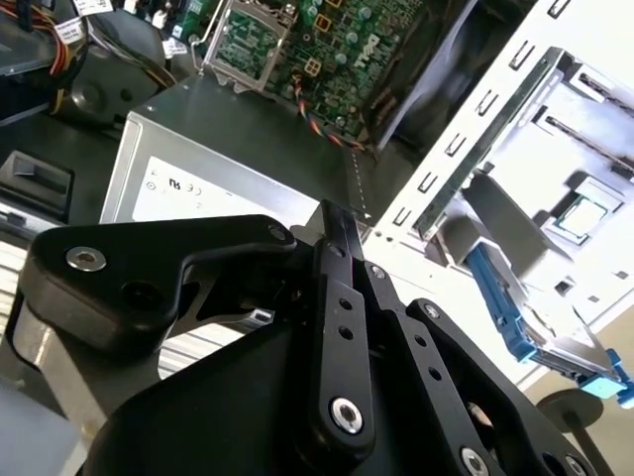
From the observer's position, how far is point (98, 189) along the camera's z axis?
29.1 cm

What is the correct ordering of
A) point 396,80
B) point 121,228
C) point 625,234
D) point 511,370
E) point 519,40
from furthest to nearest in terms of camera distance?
point 511,370
point 625,234
point 396,80
point 519,40
point 121,228

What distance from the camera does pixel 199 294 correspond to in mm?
94

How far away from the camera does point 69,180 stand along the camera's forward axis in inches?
8.49

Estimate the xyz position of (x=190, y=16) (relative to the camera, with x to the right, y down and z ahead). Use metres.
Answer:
(-0.096, -0.169, 0.297)

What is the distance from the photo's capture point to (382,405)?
0.255ft

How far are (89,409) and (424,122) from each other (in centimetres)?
18.2

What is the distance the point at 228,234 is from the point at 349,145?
174 millimetres

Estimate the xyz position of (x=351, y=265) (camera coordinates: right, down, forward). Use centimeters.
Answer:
(1.0, 0.8, 11.7)

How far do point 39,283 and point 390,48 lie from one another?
0.306 m

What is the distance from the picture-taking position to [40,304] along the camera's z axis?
2.63 inches

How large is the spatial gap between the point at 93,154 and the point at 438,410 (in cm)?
36.0

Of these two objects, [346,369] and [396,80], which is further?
[396,80]

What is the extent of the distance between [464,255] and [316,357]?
1.092 ft

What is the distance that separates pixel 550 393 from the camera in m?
2.102

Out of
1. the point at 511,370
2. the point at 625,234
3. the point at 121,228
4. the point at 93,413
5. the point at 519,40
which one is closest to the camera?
the point at 93,413

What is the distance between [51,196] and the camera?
22.1 centimetres

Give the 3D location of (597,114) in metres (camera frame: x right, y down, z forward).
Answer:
(0.245, -0.106, 0.336)

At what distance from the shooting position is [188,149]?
0.670 feet

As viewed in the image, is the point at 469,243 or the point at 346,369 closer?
the point at 346,369

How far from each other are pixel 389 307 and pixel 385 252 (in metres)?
0.112

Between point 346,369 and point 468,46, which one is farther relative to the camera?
point 468,46

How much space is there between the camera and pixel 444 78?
0.183 m
